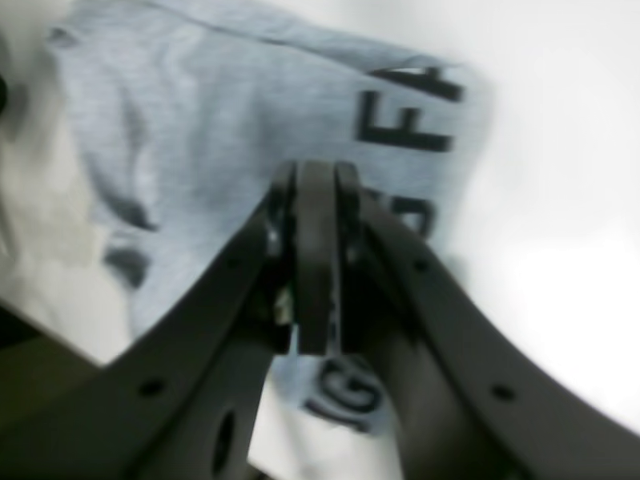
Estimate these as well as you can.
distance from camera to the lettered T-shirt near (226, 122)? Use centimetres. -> around 26 cm
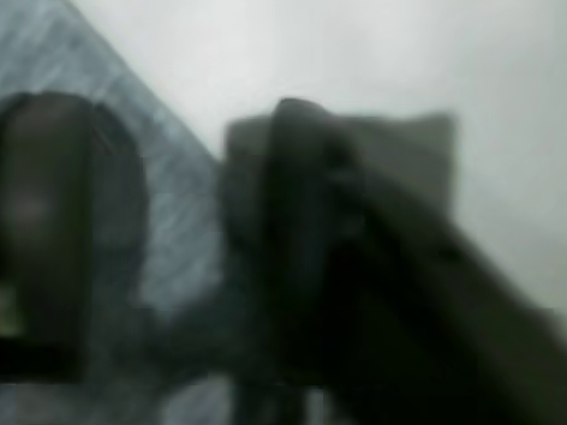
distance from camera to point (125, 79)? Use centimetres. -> around 11 cm
